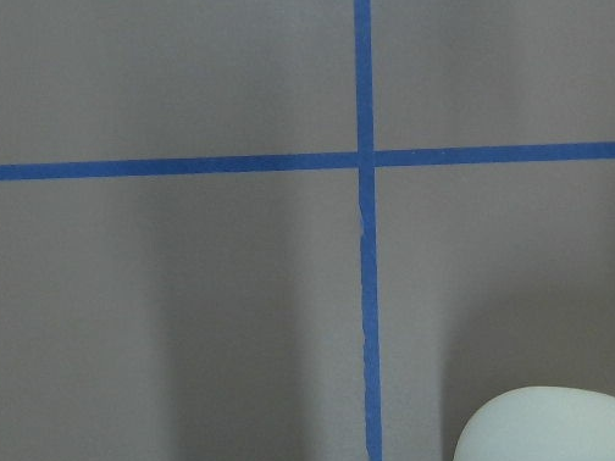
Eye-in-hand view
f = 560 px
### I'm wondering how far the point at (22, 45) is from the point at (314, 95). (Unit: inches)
7.8 inches

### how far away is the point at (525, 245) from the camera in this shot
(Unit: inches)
13.8 inches

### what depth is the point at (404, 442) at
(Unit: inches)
14.3 inches

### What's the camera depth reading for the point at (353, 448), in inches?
14.5 inches

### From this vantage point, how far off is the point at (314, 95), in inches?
14.3 inches

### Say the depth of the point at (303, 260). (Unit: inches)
14.4 inches

